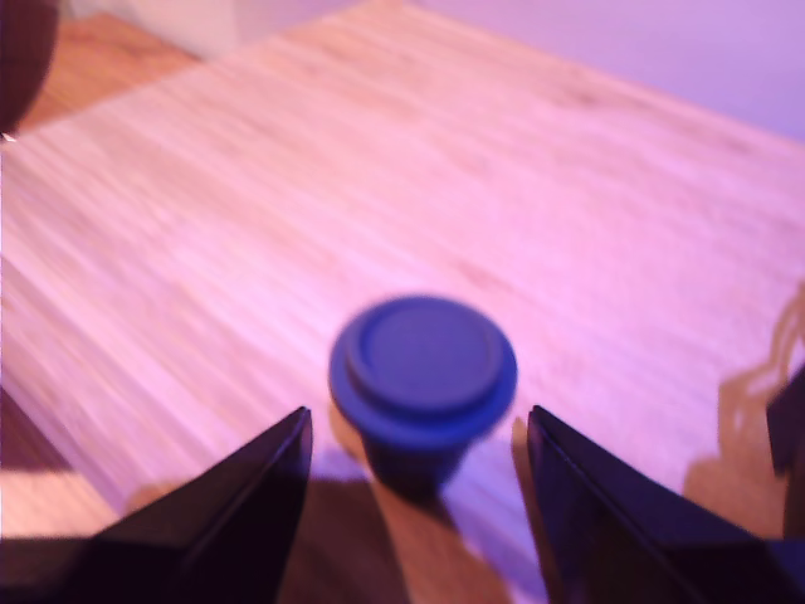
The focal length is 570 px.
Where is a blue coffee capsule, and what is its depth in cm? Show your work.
Location: (423, 370)
Edge pixels: (347, 325), (478, 437)
Apparent size = √((478 - 347)² + (437 - 325)²) = 172 px
Physical size ≈ 3.3 cm
Distance = focal length · physical size / apparent size = 570 · 3.3 / 172 = 10.9 cm
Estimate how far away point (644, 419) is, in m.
0.152
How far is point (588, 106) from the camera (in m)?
0.272
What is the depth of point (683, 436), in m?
0.149
